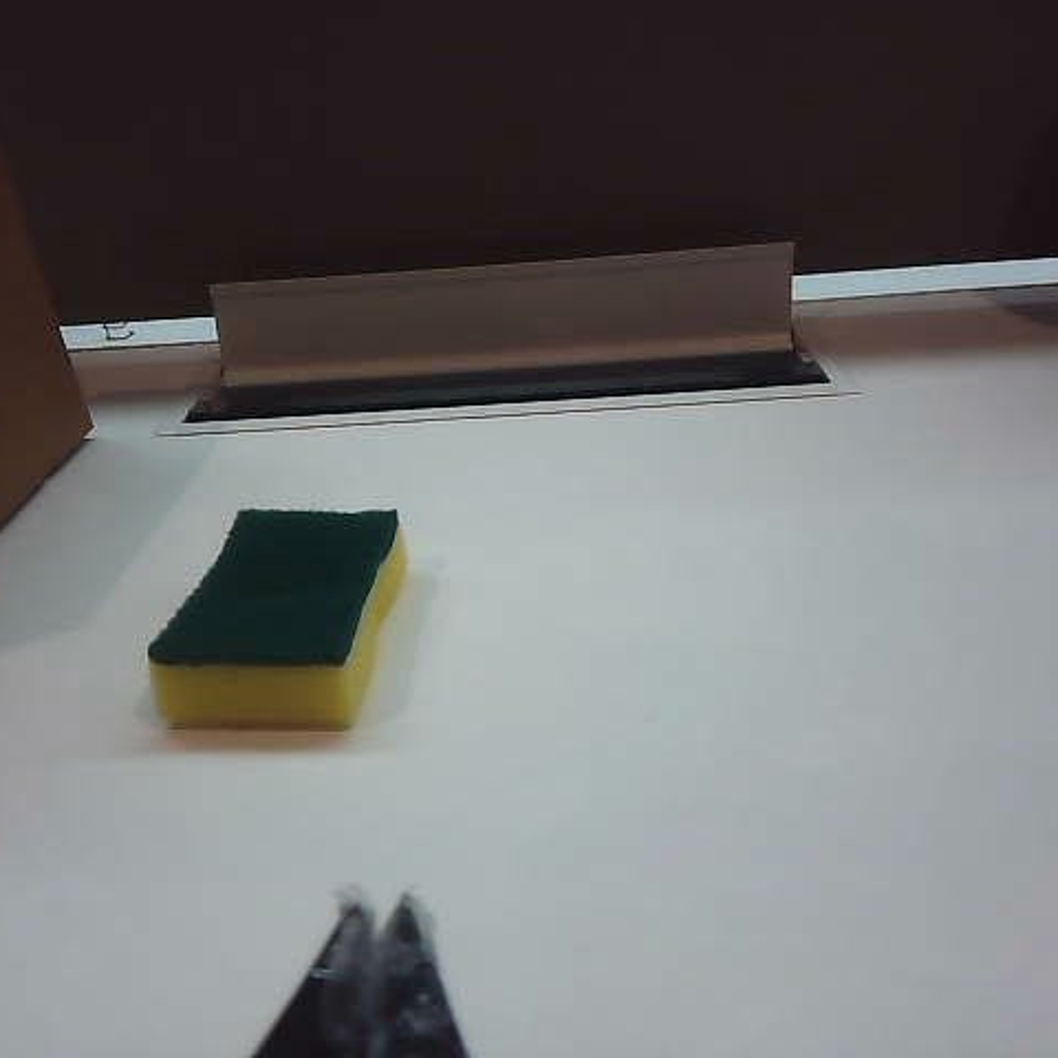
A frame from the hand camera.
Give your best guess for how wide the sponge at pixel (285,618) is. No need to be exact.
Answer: 3 in.
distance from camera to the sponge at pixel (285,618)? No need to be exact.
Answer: 14 in.
